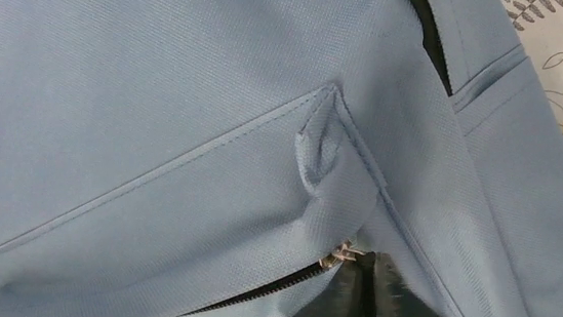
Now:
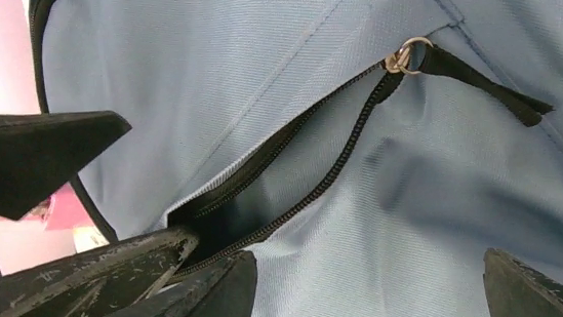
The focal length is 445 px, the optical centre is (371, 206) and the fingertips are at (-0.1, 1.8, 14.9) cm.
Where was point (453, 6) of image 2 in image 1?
[382, 171]
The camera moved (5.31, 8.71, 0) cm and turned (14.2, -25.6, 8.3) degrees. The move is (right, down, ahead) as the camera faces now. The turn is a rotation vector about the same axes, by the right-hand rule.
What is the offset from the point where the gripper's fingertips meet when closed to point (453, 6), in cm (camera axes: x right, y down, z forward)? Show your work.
Same point in image 1: (382, 171)
Lens distortion: small
Corrected for the turn = (382, 171) rotated by (-14.2, 25.6, -8.3) degrees = (602, 269)
Disparity in y = 269 - 6 = 263 px
Pixels from centre = 269 - 206 = 63 px
Depth = (focal length × move down - pixels from centre × move ahead) / disparity = (445 × 8.71 - 63 × 0) / 263 = (3875.95 - 0) / 263 = 3875.95 / 263 = 14.7 cm
Right of the camera = (x - centre x) × depth / focal length = (453 - 371) × 14.7 / 445 = 2.7 cm
Down from the camera = (y - centre y) × depth / focal length = (6 - 206) × 14.7 / 445 = -6.6 cm
Offset = (right, down, depth) - fingertips = (2.7, -6.6, 14.7) - (-0.1, 1.8, 14.9) = (2.8, -8.4, -0.2) cm
Between the fingers? no
